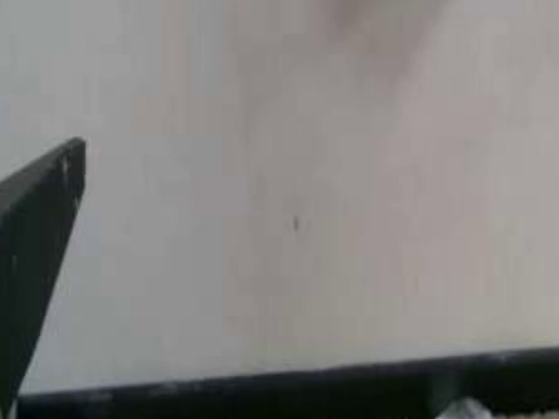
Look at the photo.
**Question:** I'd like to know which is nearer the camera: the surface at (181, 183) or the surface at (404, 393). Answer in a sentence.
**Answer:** The surface at (181, 183) and the surface at (404, 393) differ in depth, and the closer of them is the surface at (181, 183).

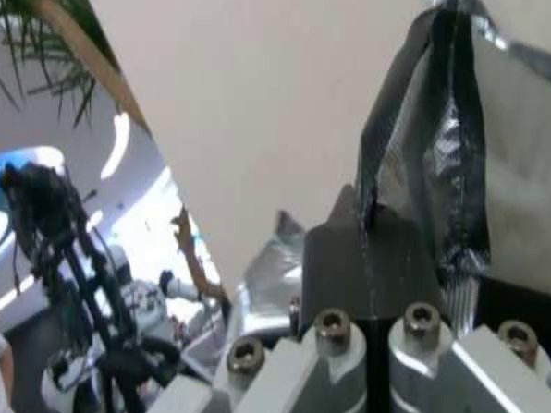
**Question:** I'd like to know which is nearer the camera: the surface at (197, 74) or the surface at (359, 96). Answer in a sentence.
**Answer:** The surface at (197, 74) and the surface at (359, 96) differ in depth, and the closer of them is the surface at (359, 96).

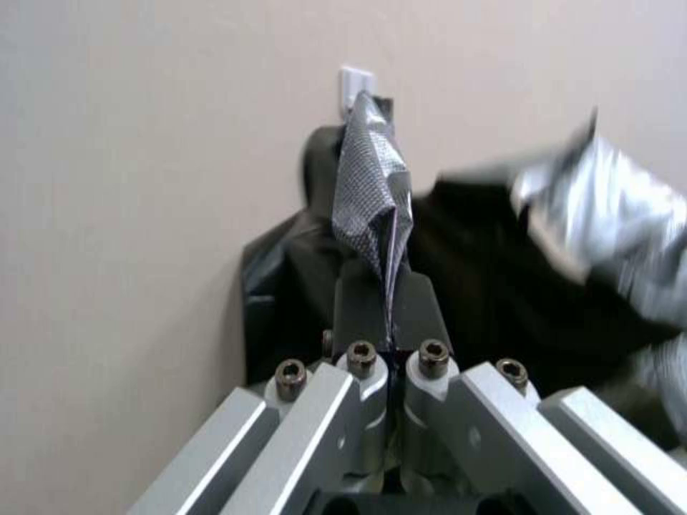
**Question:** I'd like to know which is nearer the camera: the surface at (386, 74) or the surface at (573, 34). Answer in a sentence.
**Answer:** The surface at (386, 74) and the surface at (573, 34) differ in depth, and the closer of them is the surface at (386, 74).

